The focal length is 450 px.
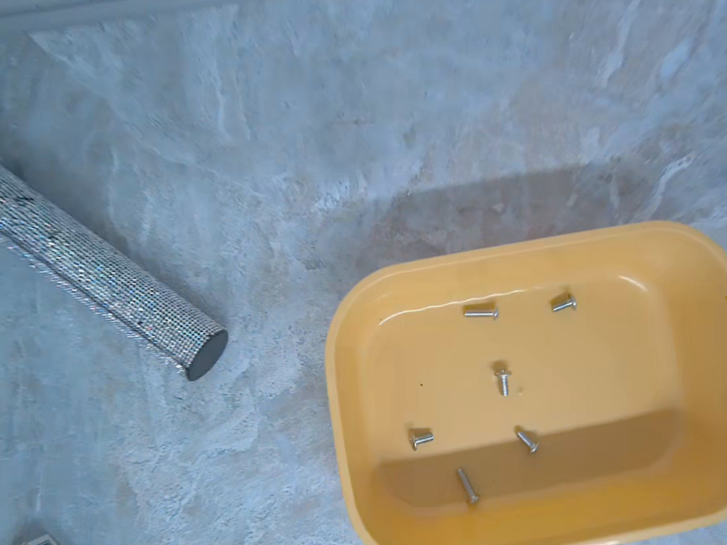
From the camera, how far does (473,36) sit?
0.327 m

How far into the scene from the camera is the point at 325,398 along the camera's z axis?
302 mm

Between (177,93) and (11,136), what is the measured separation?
11.5 cm

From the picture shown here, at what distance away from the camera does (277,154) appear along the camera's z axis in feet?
1.081

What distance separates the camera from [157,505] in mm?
302

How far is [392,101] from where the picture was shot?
326mm

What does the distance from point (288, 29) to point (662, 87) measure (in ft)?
0.863

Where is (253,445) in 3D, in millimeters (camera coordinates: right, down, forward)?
(-72, 110, 302)

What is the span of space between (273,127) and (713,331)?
0.310m

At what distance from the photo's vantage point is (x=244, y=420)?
0.305 metres

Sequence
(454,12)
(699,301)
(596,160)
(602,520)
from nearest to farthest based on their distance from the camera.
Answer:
(602,520)
(699,301)
(596,160)
(454,12)

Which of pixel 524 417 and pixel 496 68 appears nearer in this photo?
pixel 524 417

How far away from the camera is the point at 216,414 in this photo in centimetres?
30.8

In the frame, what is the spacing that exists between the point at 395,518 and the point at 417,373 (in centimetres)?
8.7

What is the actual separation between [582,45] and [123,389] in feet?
1.261

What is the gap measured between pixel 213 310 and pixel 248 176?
0.291ft

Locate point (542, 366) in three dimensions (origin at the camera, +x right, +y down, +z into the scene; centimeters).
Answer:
(12.0, 6.0, 28.3)

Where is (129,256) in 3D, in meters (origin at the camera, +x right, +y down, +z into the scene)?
(-0.154, -0.007, 0.330)

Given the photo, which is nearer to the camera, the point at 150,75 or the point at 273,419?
the point at 273,419

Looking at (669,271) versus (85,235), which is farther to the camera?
(85,235)

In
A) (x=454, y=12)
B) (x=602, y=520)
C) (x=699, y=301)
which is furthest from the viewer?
(x=454, y=12)

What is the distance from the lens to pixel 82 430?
316 millimetres

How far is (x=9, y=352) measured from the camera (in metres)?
0.329
